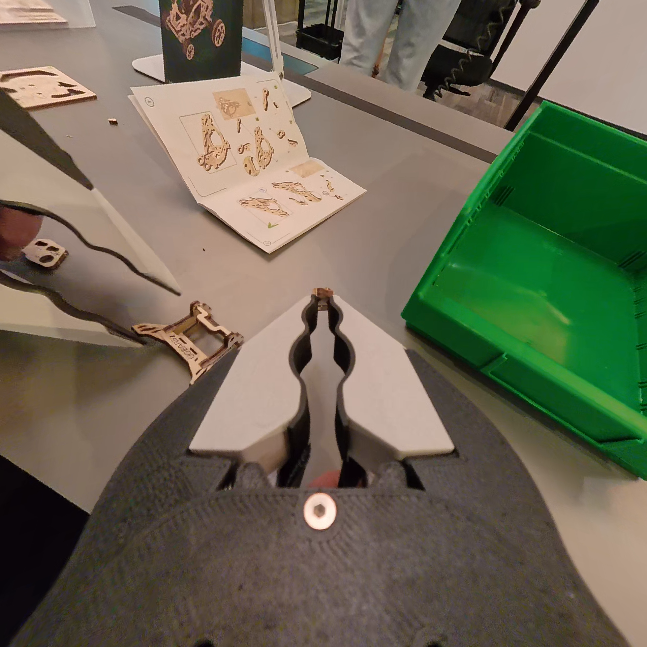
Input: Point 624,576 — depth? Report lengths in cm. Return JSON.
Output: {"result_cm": 14.9}
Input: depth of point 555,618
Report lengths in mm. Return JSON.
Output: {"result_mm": 38}
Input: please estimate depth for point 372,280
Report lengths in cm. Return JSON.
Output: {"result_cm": 24.1}
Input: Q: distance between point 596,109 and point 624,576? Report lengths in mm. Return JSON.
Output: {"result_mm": 4803}
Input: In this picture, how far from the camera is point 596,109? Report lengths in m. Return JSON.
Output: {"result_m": 3.031}
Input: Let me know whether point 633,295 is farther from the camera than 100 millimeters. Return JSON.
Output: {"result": true}
